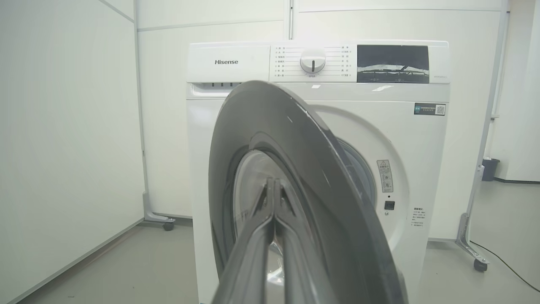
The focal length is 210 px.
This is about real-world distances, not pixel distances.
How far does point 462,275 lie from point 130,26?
5.879 feet

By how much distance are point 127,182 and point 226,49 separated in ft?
3.15

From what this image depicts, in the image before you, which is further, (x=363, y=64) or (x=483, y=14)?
(x=483, y=14)

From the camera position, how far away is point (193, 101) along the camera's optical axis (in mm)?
440

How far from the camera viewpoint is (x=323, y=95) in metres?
0.42

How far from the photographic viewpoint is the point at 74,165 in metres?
0.78

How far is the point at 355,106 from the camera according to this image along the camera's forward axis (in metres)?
0.41

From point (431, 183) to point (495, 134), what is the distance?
121.69 inches

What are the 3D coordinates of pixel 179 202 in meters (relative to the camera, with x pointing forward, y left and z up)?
(1.122, 0.481, -0.287)

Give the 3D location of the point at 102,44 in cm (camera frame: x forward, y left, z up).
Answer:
(79.2, 65.6, 41.6)

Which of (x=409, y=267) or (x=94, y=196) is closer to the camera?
(x=409, y=267)

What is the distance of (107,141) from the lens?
0.91m

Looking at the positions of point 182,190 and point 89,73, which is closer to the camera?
point 89,73

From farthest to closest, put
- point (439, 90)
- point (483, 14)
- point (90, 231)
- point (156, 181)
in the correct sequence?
point (156, 181) > point (90, 231) > point (483, 14) > point (439, 90)

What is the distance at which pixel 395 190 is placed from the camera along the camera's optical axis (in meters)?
0.44

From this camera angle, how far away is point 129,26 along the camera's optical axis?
892 mm

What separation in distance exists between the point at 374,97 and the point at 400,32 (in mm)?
572

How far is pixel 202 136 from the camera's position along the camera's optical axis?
45.8 cm

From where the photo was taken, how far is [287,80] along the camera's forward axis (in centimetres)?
41.8

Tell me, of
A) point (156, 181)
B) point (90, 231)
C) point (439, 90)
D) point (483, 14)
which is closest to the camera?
point (439, 90)

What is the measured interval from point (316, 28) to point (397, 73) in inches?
20.51

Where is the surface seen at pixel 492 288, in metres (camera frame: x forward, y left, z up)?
(0.758, -0.877, -0.545)

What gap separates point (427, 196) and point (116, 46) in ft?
3.88
